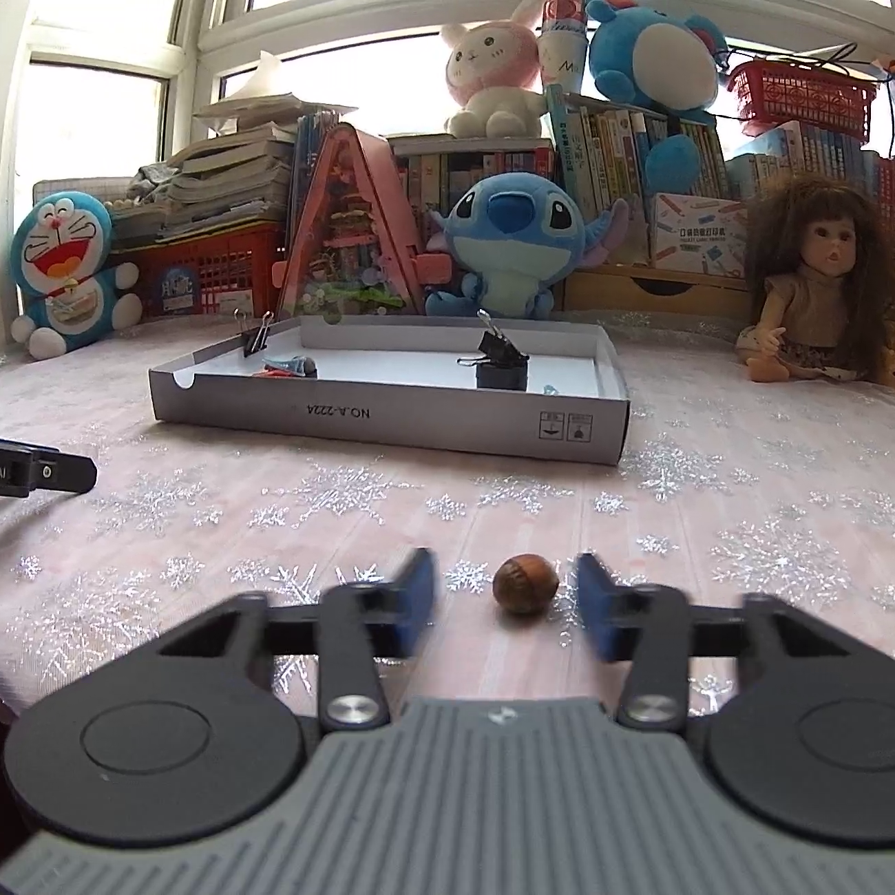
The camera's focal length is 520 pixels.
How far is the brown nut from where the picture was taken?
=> 157 millimetres
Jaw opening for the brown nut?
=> 20 millimetres
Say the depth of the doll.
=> 452 millimetres
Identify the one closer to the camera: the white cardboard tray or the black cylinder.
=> the white cardboard tray
